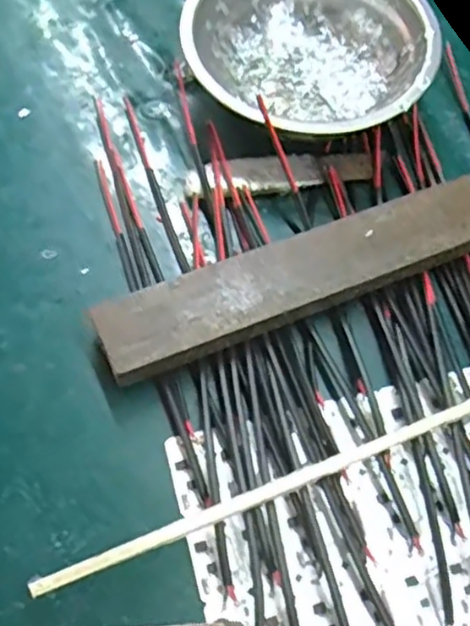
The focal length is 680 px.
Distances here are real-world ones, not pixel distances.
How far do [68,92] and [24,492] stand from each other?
0.21 metres

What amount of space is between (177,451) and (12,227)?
0.14m

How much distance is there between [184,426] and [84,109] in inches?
7.25

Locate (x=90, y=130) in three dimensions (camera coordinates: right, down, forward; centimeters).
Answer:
(-7.5, -9.4, 36.3)

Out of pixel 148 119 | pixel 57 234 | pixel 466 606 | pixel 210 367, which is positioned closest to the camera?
pixel 466 606

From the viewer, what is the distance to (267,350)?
0.31 meters

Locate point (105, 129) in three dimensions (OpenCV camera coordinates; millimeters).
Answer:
(-67, -94, 363)

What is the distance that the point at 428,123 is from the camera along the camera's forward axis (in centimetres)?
37.8

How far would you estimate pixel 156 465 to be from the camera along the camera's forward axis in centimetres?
28.5

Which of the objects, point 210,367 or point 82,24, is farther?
point 82,24

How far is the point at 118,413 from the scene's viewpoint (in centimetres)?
29.5

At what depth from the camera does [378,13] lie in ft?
1.26

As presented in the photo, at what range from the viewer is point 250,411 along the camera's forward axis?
0.966ft

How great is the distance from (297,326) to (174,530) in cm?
11.1

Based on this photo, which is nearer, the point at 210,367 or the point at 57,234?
the point at 210,367

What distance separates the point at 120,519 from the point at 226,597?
0.177 ft

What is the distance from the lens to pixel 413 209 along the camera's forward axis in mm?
328

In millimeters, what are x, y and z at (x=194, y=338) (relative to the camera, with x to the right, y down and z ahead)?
(-17, 11, 289)

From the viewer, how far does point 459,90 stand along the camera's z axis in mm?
385

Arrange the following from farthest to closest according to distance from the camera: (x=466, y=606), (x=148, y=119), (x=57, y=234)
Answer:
(x=148, y=119)
(x=57, y=234)
(x=466, y=606)

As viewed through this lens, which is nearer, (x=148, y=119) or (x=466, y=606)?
(x=466, y=606)

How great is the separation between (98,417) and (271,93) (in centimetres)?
20.7

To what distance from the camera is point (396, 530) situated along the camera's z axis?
0.906ft
